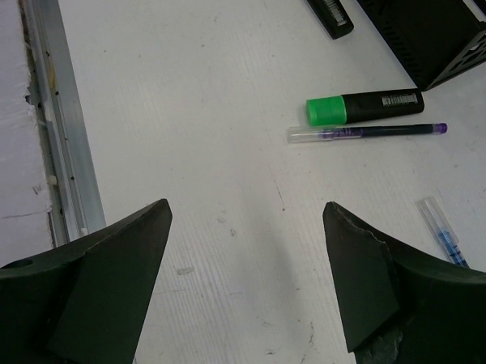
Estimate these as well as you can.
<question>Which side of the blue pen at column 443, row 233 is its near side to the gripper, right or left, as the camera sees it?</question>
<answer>left</answer>
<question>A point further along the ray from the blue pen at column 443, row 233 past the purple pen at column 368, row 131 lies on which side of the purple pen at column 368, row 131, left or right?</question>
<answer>left</answer>
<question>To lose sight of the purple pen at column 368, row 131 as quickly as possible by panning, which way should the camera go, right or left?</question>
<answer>left</answer>
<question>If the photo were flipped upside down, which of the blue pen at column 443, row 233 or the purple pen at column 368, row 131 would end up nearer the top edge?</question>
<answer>the blue pen</answer>
